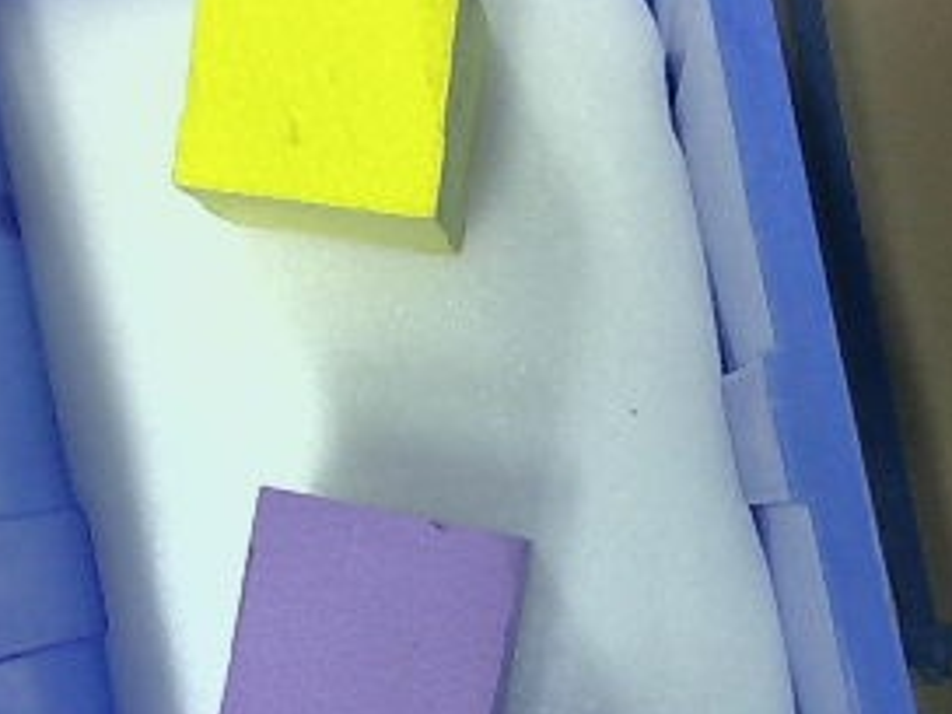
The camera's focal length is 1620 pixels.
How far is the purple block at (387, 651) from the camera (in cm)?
35.6
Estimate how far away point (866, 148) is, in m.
0.439
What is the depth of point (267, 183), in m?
0.355
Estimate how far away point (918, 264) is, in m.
0.438
